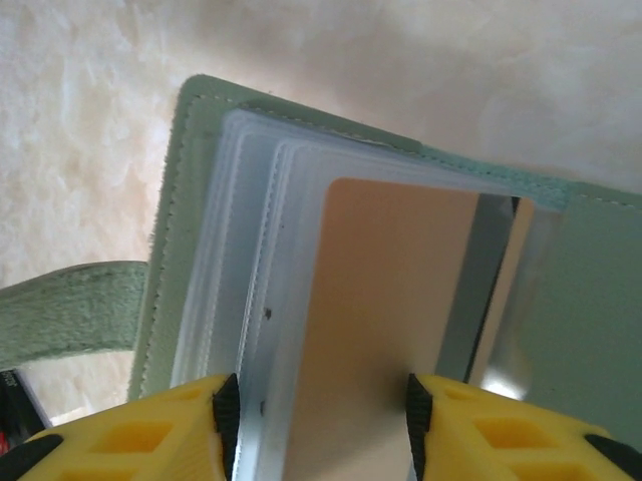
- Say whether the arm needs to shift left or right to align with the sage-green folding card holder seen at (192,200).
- Left, that's it.
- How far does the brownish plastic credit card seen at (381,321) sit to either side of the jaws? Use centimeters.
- Roughly 1.4 centimeters right for the brownish plastic credit card seen at (381,321).
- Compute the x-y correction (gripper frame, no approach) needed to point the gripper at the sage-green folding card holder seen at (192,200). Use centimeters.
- The in-plane displacement from the gripper axis to the sage-green folding card holder seen at (192,200) amounts to 2.7 centimeters left and 4.5 centimeters up.
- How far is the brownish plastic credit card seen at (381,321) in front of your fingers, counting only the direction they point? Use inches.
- 0.3 inches forward.
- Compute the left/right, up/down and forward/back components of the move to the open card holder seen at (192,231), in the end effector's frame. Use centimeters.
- In the end effector's own frame, reaching the open card holder seen at (192,231) takes a move of 2.7 centimeters left, 3.9 centimeters up and 0.6 centimeters forward.
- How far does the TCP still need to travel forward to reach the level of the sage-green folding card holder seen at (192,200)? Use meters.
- 0.008 meters in the pointing direction.
